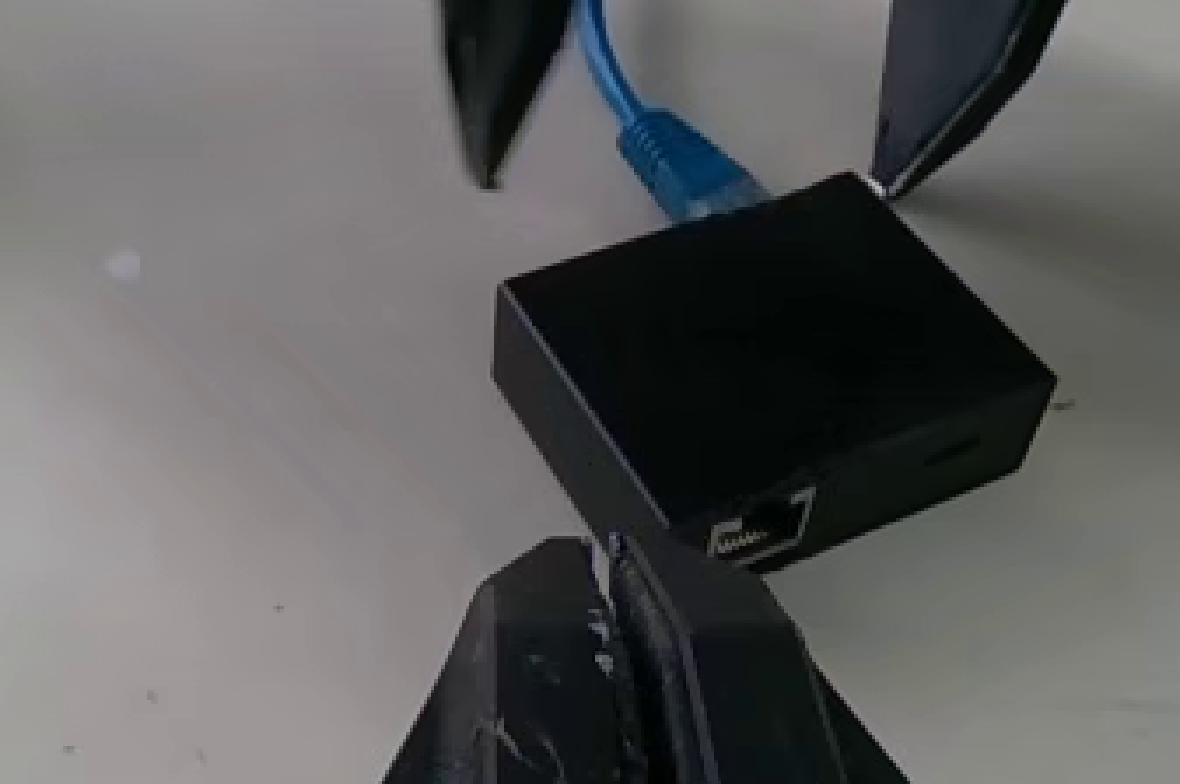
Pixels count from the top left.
The box located at (775,369) width? Answer in centimetres. Roughly is fine. Write numbers in words. Six centimetres
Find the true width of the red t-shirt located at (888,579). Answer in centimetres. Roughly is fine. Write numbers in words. Not in the image
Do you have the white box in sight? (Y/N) N
